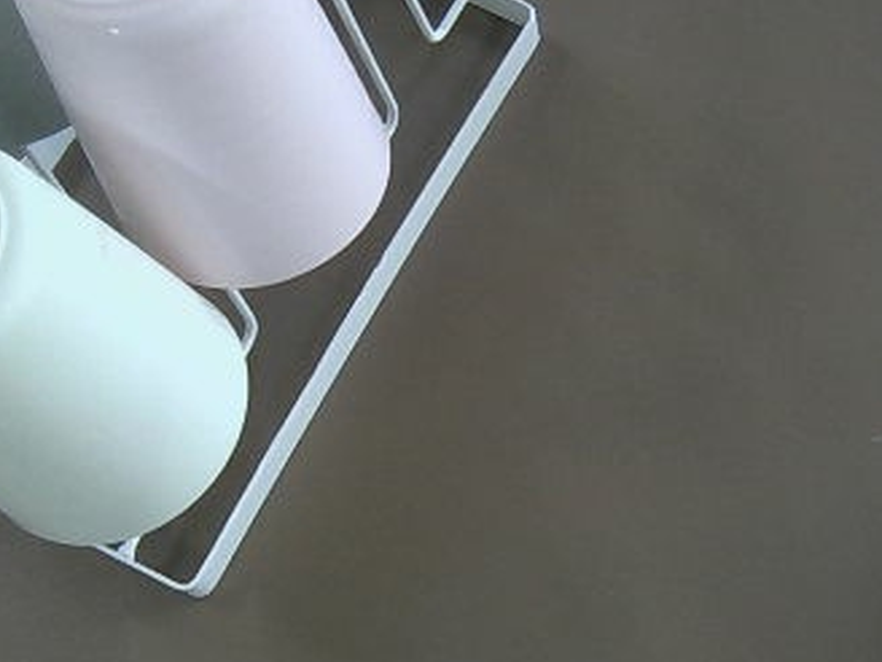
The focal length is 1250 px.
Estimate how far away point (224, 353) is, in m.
0.314
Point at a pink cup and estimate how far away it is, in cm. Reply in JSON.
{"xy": [227, 125], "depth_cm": 28.5}
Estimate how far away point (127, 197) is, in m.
0.304
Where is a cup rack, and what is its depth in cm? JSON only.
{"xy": [232, 512], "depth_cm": 40.2}
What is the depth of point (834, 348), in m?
0.410
